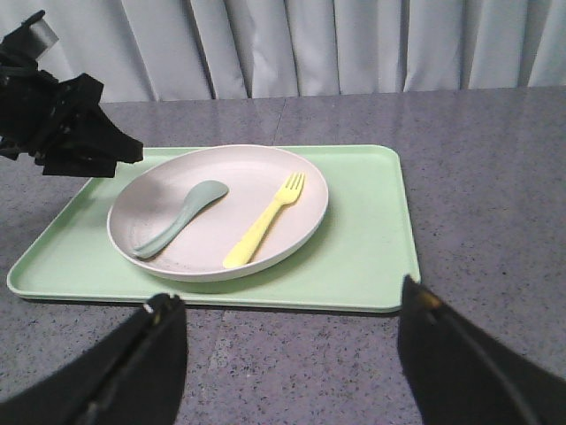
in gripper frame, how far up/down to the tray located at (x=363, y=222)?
Down: 105 millimetres.

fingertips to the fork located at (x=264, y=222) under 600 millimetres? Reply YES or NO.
YES.

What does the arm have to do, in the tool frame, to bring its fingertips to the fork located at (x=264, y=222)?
Left: 21 millimetres; down: 105 millimetres; forward: 311 millimetres.

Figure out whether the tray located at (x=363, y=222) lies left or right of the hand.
Right.

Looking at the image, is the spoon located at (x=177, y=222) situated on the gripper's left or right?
Left.

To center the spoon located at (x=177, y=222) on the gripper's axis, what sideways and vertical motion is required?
Left: 114 millimetres; down: 110 millimetres.

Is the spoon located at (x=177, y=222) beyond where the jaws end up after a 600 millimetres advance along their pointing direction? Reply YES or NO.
NO.

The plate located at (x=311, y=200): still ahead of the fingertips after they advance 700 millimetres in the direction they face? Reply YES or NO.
NO.

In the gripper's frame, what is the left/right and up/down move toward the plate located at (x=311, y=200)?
Right: 28 millimetres; down: 91 millimetres.

